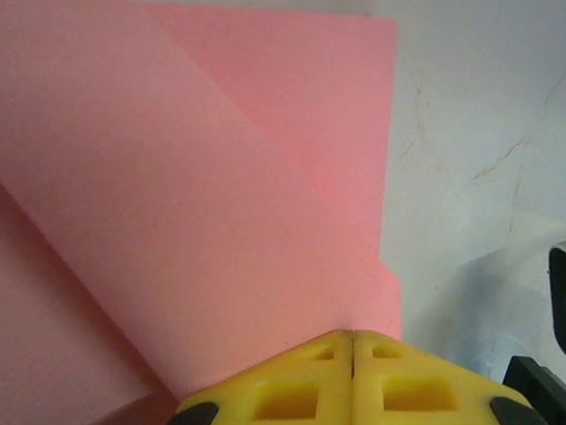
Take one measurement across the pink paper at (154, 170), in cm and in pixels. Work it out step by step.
True span ≈ 3.0 cm
Edge pixels: (63, 256), (228, 101)
Span in the image = √((228 - 63)² + (256 - 101)²) = 226 px
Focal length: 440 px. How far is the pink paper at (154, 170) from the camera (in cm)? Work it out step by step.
Depth = focal length × true span / span in the image = 440 × 3.0 / 226 = 5.8 cm
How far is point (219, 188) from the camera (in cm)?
6.6
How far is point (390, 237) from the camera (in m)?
0.115
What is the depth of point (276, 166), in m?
0.073
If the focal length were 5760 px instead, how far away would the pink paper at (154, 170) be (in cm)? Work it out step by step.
Depth = focal length × true span / span in the image = 5760 × 3.0 / 226 = 76.5 cm
